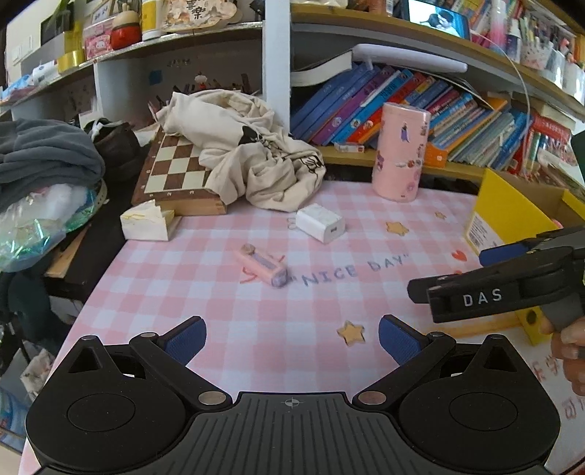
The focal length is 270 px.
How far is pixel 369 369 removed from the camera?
214mm

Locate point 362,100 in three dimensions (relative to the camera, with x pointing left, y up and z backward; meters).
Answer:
(-0.143, 0.316, -0.492)

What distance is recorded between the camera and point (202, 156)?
0.364 meters

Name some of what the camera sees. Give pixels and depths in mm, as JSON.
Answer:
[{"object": "white charger", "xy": [321, 222], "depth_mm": 343}, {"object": "table", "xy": [227, 314], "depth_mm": 260}, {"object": "chessboard", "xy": [172, 171], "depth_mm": 383}, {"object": "small pink eraser", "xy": [261, 263], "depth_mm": 300}]

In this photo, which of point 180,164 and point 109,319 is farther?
point 180,164

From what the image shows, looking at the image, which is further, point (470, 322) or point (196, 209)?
point (196, 209)

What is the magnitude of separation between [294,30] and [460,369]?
63.3cm

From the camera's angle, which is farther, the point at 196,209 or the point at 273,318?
the point at 196,209

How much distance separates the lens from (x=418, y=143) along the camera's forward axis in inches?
15.30

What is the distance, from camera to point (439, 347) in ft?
0.266

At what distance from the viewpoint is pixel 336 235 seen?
1.188ft

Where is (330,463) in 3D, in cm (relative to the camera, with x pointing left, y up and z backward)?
(-0.7, -4.0, -4.0)

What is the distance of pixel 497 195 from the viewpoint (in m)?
0.287

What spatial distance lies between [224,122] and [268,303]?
26.5 cm

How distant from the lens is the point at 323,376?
210 mm

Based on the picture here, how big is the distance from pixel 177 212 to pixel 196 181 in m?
0.057

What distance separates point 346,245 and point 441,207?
0.238 metres

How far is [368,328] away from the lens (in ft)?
0.816
